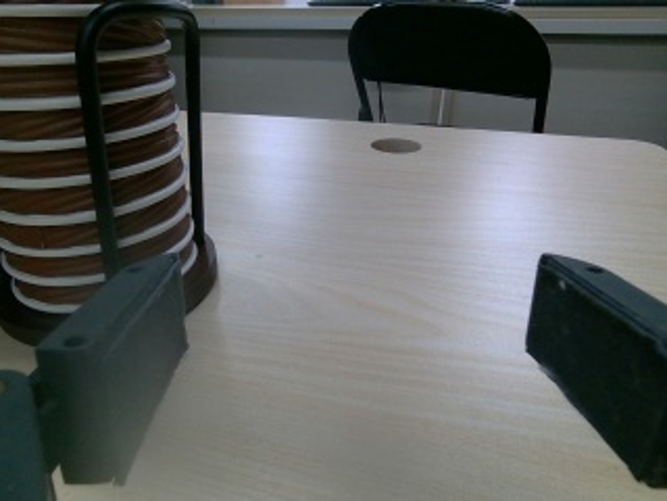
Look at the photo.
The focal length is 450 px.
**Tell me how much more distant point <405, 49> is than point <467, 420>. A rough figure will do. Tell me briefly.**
Around 32 inches, I think.

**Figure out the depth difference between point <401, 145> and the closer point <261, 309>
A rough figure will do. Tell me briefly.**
Just about 9 inches.

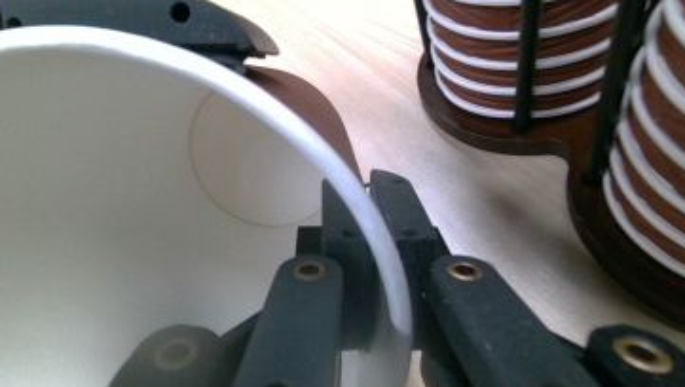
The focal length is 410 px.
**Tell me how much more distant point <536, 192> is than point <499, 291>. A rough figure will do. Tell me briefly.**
Around 4 inches, I think.

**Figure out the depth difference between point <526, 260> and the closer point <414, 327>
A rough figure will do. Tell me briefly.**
Just about 4 inches.

